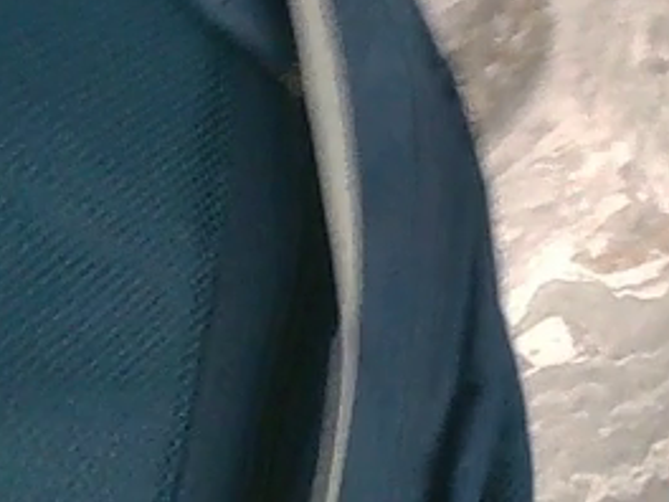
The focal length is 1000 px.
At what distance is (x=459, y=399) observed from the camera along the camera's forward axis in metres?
0.280

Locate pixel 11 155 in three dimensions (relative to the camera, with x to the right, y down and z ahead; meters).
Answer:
(-0.060, -0.018, 0.199)

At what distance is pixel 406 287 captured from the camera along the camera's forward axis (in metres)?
0.232

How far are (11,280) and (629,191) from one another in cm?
29.6

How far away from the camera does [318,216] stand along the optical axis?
0.235 m

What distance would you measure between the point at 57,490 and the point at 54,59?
83mm

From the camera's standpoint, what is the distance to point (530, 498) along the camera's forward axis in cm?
32.4

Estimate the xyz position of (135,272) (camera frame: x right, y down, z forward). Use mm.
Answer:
(-40, 4, 213)

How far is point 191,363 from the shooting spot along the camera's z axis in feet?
0.712

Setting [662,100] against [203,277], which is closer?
[203,277]

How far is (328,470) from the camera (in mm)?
199

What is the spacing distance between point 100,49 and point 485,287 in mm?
133

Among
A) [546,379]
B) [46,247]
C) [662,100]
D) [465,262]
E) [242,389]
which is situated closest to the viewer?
[46,247]

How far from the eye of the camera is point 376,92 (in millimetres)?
229

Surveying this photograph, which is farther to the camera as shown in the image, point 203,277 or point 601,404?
point 601,404

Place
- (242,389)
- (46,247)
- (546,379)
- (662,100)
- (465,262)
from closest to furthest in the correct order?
(46,247), (242,389), (465,262), (546,379), (662,100)

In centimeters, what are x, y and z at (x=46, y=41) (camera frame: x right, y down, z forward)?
(-5.6, -4.1, 20.4)

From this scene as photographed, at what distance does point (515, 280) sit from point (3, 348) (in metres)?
0.230

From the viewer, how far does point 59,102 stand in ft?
0.674

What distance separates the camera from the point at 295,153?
23.1 cm

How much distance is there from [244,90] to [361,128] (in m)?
0.028

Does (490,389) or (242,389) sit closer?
(242,389)

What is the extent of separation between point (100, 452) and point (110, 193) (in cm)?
5.1
